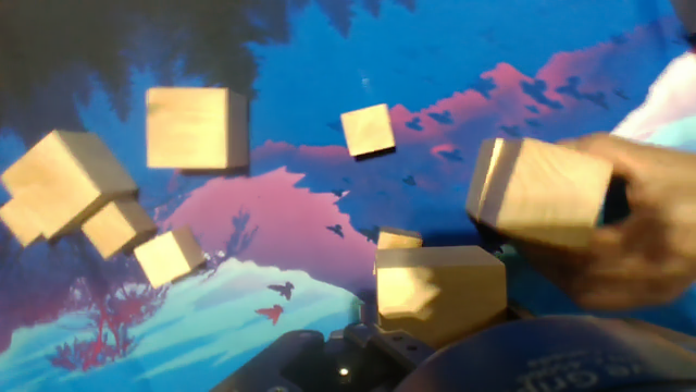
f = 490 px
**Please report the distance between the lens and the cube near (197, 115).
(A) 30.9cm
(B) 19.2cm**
(A) 30.9cm

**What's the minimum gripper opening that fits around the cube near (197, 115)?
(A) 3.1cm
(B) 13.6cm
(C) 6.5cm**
(C) 6.5cm

